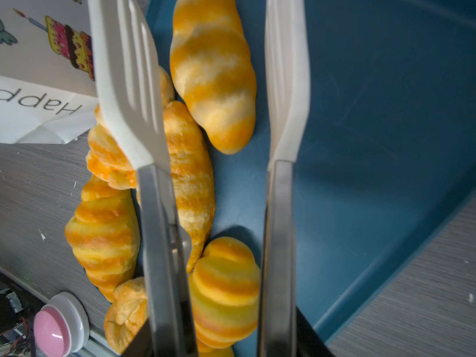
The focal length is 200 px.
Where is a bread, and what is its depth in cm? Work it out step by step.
Pixel: (212, 72)
Edges: (174, 84), (251, 66)
Size in the image = √((251 - 174)² + (84 - 66)²) = 79 px
Real size ≈ 5.8 cm
Depth = focal length · real size / size in the image = 200 · 5.8 / 79 = 14.7 cm
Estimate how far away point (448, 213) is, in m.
0.124
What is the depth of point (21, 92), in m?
0.141
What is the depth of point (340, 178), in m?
0.147
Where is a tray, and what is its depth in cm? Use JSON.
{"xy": [416, 124], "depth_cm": 12.7}
